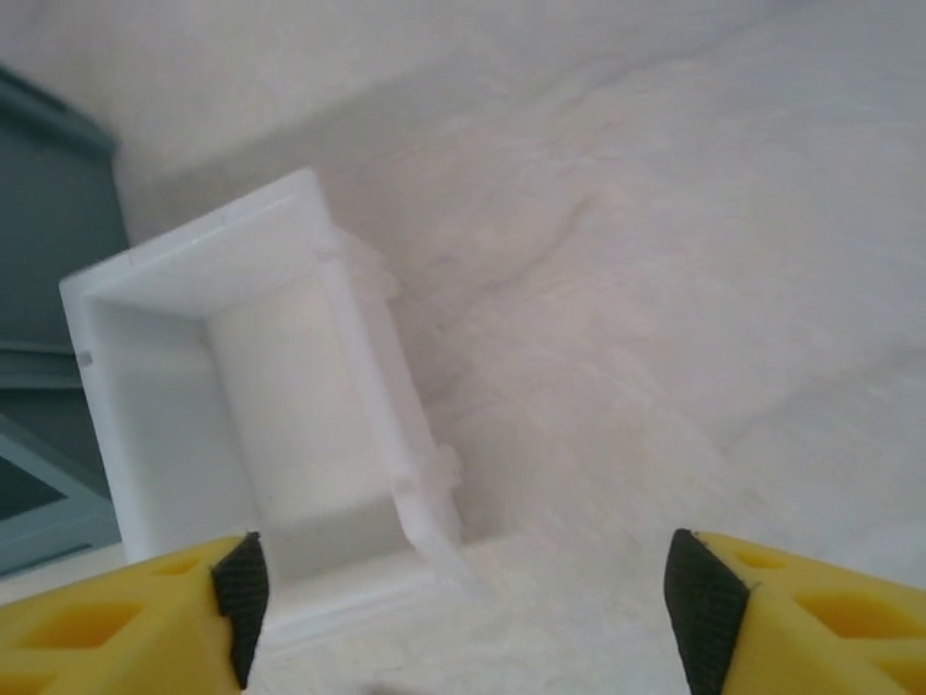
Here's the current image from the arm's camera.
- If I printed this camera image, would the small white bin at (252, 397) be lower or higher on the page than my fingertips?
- higher
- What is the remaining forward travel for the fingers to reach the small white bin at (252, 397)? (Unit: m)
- approximately 0.186 m
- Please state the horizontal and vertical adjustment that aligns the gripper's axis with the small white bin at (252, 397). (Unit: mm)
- 109 mm to the left / 80 mm down
